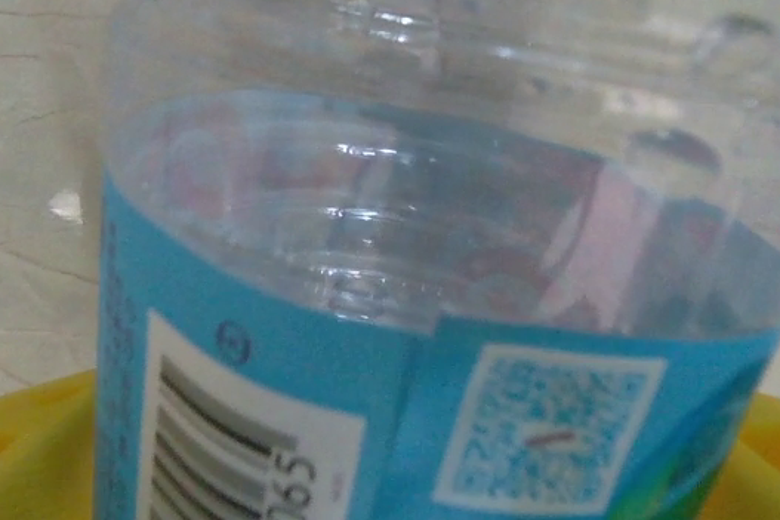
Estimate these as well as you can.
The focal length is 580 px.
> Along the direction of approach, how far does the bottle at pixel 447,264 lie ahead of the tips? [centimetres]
2.3 centimetres
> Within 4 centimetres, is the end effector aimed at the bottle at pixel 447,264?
Yes
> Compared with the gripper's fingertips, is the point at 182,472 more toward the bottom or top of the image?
Bottom
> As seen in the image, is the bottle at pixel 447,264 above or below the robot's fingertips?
Above
